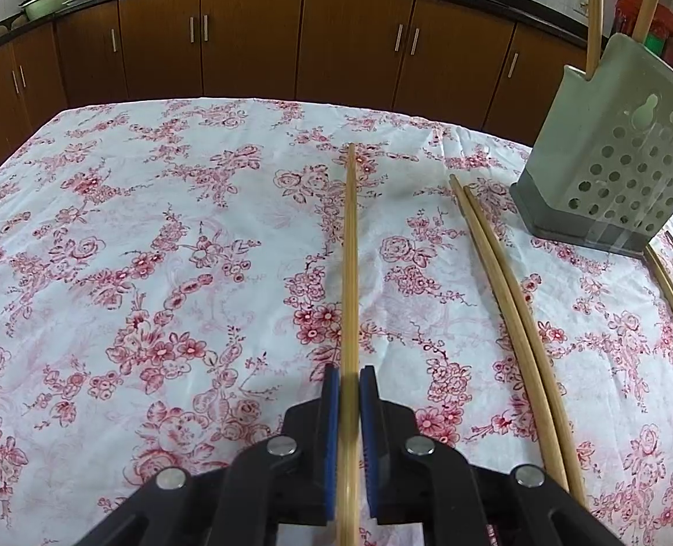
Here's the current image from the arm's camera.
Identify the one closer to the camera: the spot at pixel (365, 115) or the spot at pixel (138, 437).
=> The spot at pixel (138, 437)
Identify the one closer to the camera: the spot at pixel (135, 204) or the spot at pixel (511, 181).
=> The spot at pixel (135, 204)
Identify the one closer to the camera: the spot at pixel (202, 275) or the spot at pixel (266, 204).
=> The spot at pixel (202, 275)
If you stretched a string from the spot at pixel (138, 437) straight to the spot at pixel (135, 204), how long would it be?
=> 136mm
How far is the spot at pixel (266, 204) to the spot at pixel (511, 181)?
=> 186mm
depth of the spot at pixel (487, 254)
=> 181mm
